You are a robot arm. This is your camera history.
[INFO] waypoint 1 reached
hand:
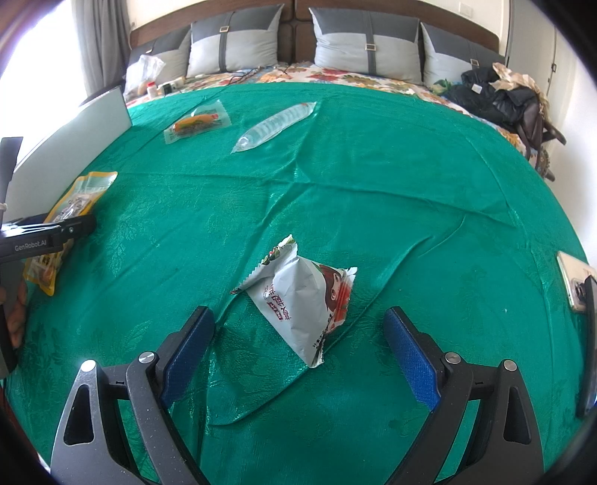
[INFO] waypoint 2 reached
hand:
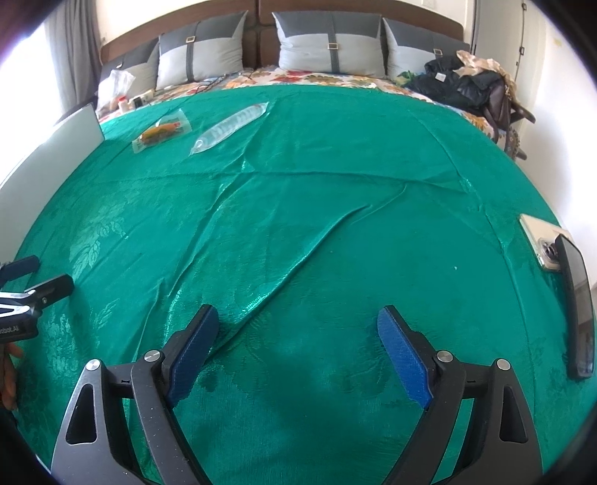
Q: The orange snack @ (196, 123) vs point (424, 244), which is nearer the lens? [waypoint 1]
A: Point (424, 244).
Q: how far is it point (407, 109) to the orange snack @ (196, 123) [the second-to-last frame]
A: Around 343 mm.
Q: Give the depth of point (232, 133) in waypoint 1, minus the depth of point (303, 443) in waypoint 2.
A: 172 mm.
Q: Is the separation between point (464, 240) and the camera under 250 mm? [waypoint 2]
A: Yes.
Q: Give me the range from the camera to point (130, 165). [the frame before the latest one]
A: Around 228 mm.
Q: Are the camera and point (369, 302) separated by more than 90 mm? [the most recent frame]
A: Yes.
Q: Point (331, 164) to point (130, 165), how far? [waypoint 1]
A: Around 251 mm.
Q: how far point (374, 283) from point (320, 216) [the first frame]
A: Around 60 mm.
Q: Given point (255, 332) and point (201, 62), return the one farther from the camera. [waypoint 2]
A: Point (201, 62).
